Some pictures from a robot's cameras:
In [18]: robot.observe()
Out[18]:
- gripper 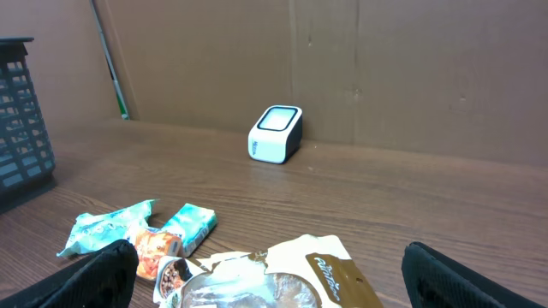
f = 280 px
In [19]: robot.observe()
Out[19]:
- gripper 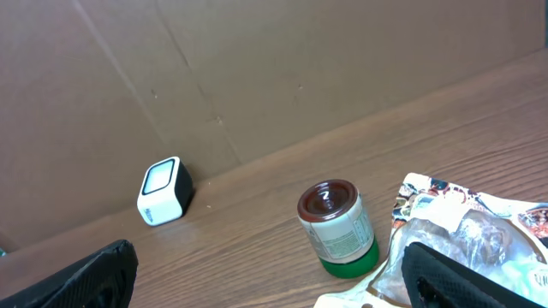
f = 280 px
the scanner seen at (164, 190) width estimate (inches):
5
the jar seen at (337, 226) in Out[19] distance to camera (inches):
10
